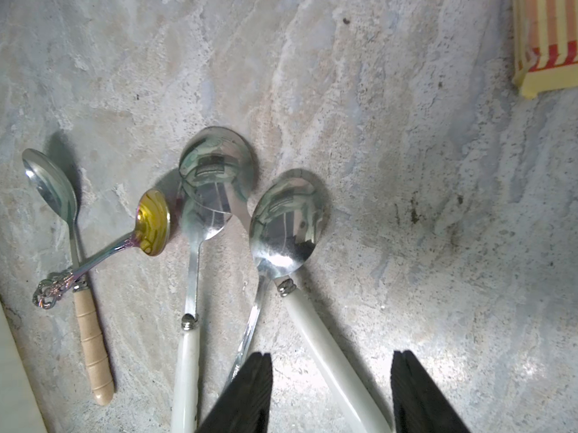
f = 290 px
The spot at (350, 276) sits 14 centimetres from the camera.
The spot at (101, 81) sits 20 centimetres from the camera.
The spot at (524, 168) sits 10 centimetres from the camera.
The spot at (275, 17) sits 14 centimetres from the camera.
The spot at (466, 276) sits 11 centimetres from the camera.
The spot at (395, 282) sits 13 centimetres from the camera.
